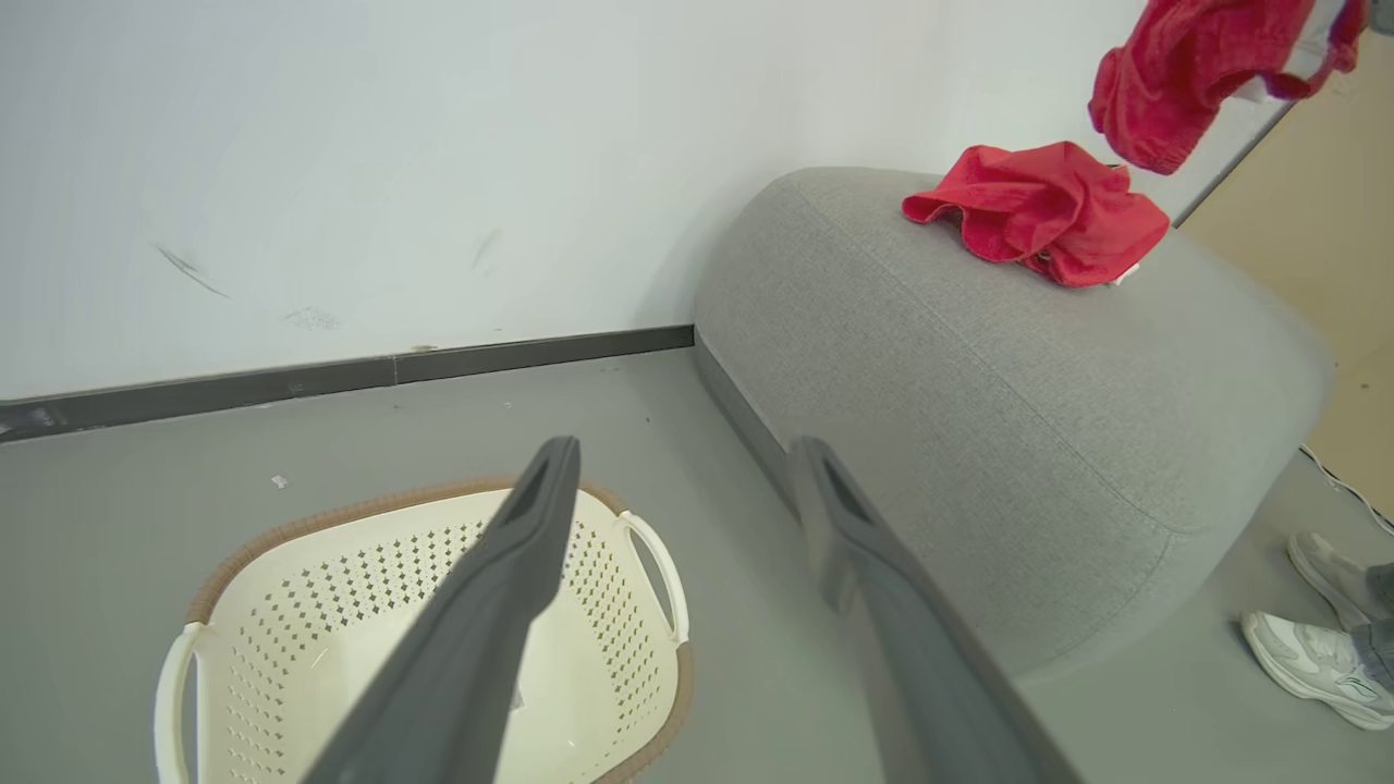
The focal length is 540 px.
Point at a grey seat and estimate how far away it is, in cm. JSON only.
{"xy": [981, 380], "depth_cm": 42.8}
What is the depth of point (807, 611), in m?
0.594
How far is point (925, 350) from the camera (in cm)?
45.9
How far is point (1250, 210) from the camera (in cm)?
116.0
